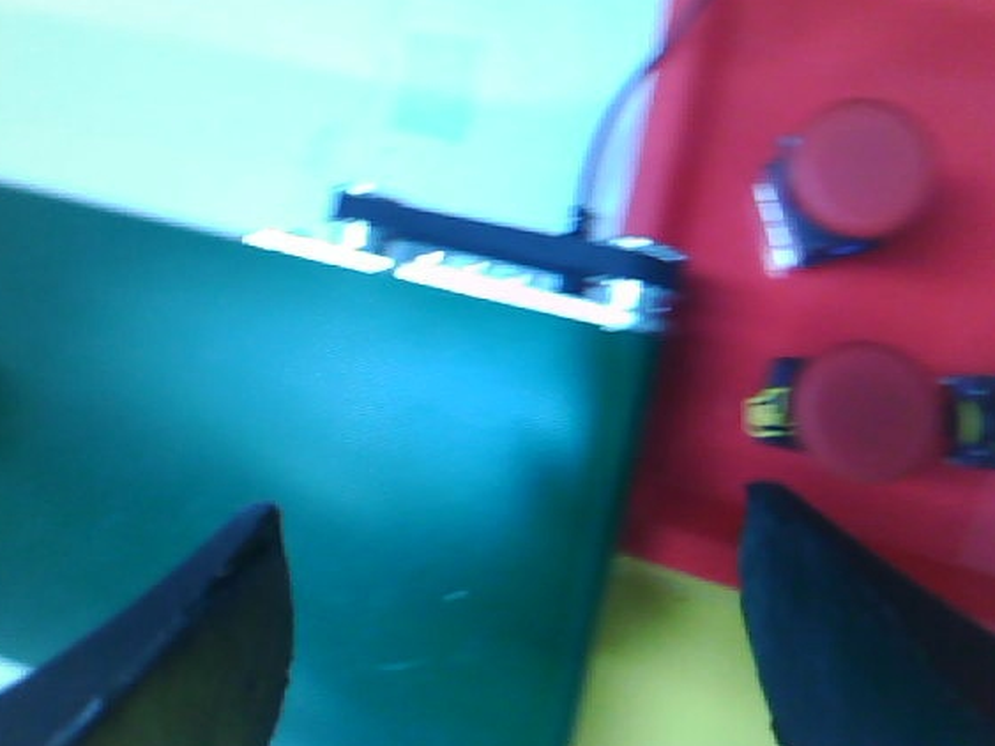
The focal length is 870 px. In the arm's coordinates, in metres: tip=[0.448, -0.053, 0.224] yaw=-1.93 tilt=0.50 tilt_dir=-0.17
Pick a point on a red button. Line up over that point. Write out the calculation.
Red button: at (866, 402)
Going straight down, the gripper lands at: (573, 497)
Error right in the image ≈ 0.079 m
Error up in the image ≈ 0.024 m
Image right, in the arm's axes = (cos(yaw), sin(yaw)) = (cos(-1.93), sin(-1.93)) = (-0.352, -0.936)
Image up, in the arm's axes = (-sin(yaw), cos(yaw)) = (0.936, -0.352)
Move = error right × image right + error up × image up = 0.079 × (-0.352, -0.936) + 0.024 × (0.936, -0.352) = (-0.005, -0.082) m
Goal = tip + move = (0.448, -0.053) + (-0.005, -0.082) = (0.443, -0.135) m
Distance to move = √((-0.005)² + (-0.082)²) = 0.082 m
Lined up before moving (within 0.02 m)? 0.082 ≥ 0.02, so no
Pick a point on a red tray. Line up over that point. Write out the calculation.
Red tray: at (953, 30)
Going straight down, the gripper lands at: (573, 497)
Error right in the image ≈ 0.137 m
Error up in the image ≈ 0.157 m
Image right, in the arm's axes = (cos(yaw), sin(yaw)) = (cos(-1.93), sin(-1.93)) = (-0.352, -0.936)
Image up, in the arm's axes = (-sin(yaw), cos(yaw)) = (0.936, -0.352)
Move = error right × image right + error up × image up = 0.137 × (-0.352, -0.936) + 0.157 × (0.936, -0.352) = (0.099, -0.183) m
Goal = tip + move = (0.448, -0.053) + (0.099, -0.183) = (0.547, -0.236) m
Distance to move = √(0.099² + (-0.183)²) = 0.208 m
Lined up before moving (within 0.02 m)? 0.208 ≥ 0.02, so no
